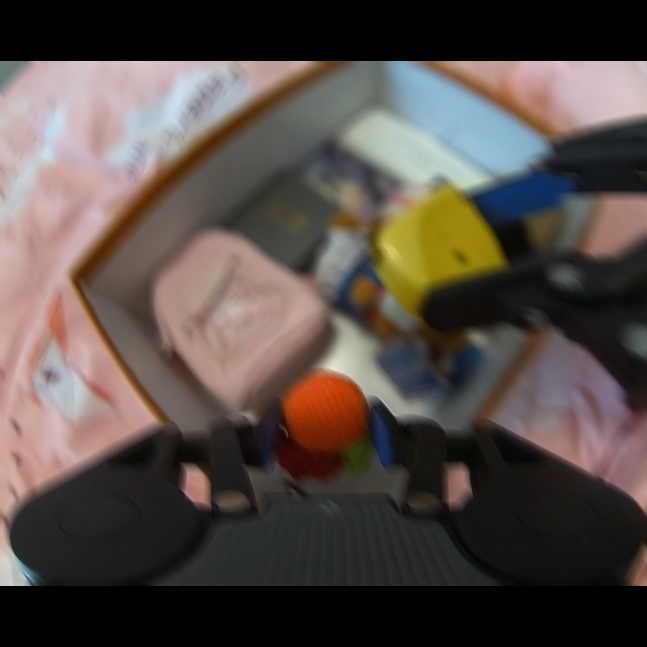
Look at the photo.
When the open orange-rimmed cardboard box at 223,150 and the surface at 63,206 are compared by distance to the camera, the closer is the open orange-rimmed cardboard box at 223,150.
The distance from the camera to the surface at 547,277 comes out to 0.08 metres.
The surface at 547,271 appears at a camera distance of 0.07 metres.
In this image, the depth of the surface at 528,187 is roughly 0.13 metres.
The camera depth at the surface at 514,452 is 0.07 metres.
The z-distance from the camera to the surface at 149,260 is 0.17 metres.
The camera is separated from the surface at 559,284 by 0.07 metres.
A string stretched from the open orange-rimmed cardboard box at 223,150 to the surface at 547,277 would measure 0.17 metres.
